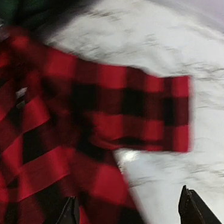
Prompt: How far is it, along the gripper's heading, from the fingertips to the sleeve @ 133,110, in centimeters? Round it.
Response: 17 centimeters

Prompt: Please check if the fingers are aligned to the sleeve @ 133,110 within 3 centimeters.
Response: no

